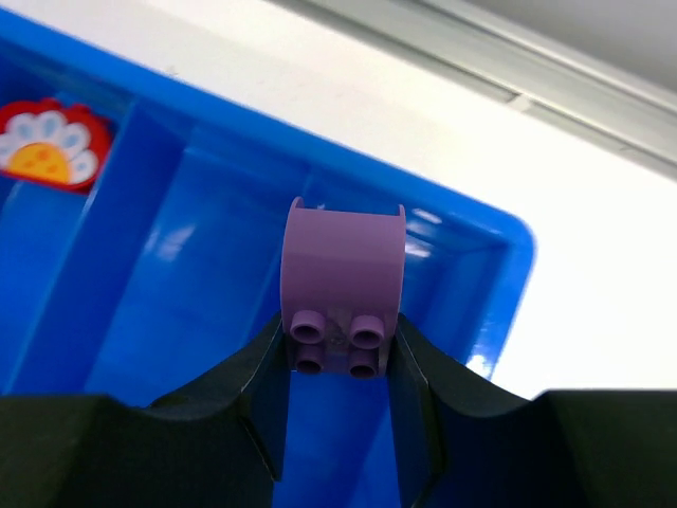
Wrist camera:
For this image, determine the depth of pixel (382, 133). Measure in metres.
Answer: About 0.235 metres.
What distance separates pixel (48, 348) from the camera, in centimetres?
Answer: The depth is 18.2 centimetres.
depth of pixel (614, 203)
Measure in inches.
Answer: It's 9.2 inches away.
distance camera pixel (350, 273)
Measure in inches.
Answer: It's roughly 4.3 inches from the lens.
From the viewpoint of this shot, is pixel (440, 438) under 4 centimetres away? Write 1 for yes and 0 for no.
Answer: 0
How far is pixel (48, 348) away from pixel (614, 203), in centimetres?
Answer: 29.7 centimetres
